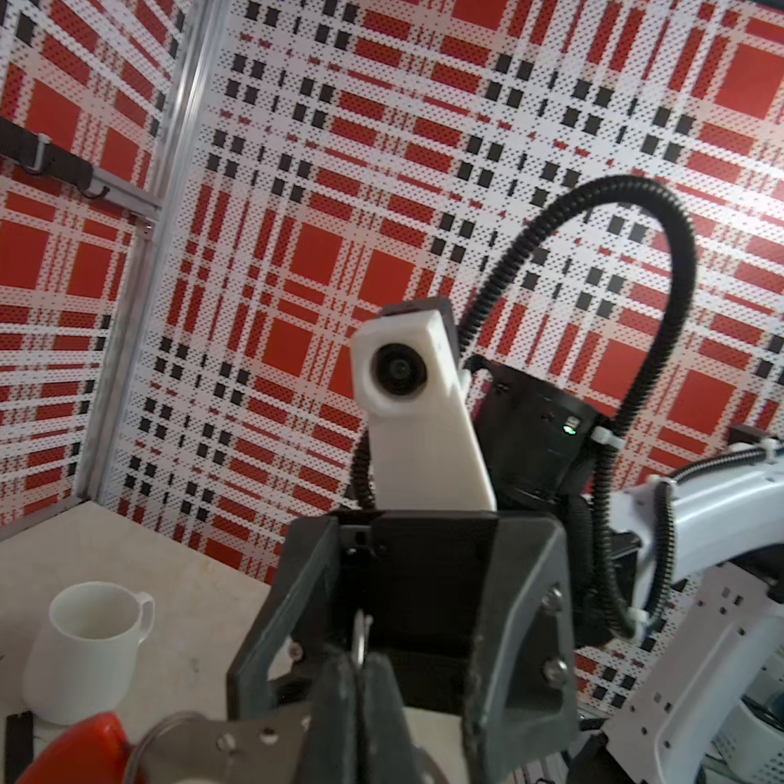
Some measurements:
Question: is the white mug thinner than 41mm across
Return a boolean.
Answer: False

